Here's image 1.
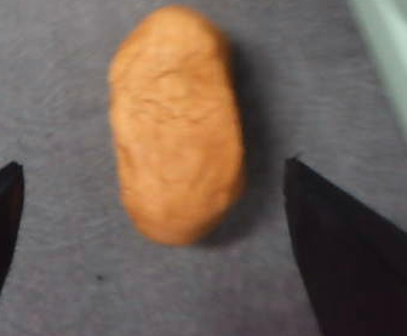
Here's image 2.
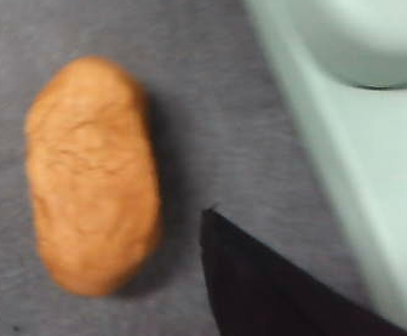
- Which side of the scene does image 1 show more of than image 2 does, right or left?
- Left.
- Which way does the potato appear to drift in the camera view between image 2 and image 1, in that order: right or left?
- Right.
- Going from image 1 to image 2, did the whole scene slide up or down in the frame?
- Down.
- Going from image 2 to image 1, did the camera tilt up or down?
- Down.
